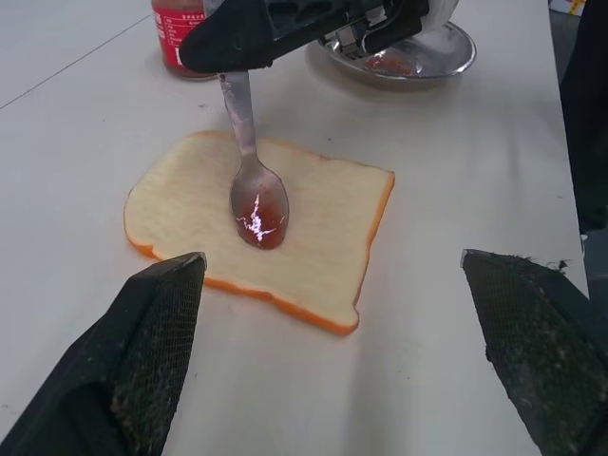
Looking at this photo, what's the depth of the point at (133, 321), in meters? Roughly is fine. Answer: 0.06 meters
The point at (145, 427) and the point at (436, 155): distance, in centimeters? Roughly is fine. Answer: 26 centimeters
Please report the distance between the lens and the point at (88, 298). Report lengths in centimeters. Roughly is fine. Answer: 18 centimeters
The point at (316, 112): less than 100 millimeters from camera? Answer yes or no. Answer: No
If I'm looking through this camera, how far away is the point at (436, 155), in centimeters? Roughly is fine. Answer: 27 centimeters
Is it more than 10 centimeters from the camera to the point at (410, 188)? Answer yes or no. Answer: Yes
